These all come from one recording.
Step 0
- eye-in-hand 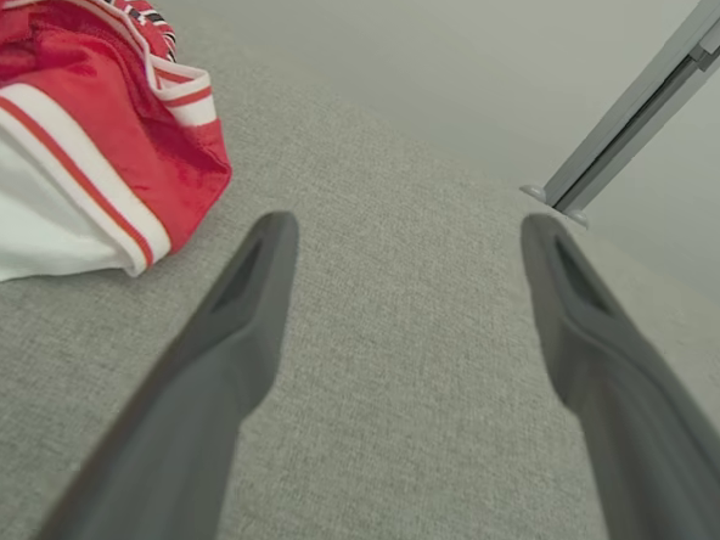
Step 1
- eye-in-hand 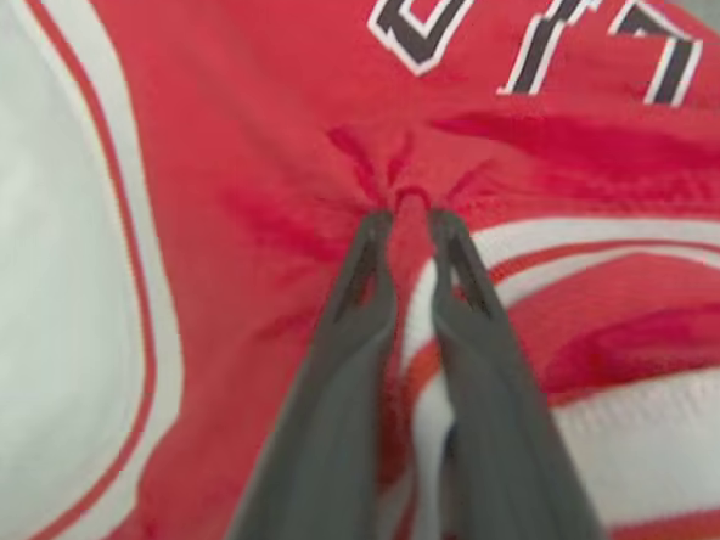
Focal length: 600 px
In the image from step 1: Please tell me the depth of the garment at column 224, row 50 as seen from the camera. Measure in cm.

About 16 cm

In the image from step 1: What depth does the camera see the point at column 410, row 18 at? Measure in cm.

About 17 cm

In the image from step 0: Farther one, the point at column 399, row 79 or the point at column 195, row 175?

The point at column 399, row 79

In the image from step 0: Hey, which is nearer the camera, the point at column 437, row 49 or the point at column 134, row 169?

The point at column 134, row 169

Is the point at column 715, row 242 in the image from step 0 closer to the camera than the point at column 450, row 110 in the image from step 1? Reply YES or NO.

NO

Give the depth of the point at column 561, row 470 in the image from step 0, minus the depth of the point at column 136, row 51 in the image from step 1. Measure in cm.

9 cm

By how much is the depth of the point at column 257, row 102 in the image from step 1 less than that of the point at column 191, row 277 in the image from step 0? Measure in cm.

9 cm

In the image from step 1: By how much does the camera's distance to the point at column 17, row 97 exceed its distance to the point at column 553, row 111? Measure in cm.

About 3 cm

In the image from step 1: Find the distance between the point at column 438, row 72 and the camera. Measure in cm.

About 16 cm

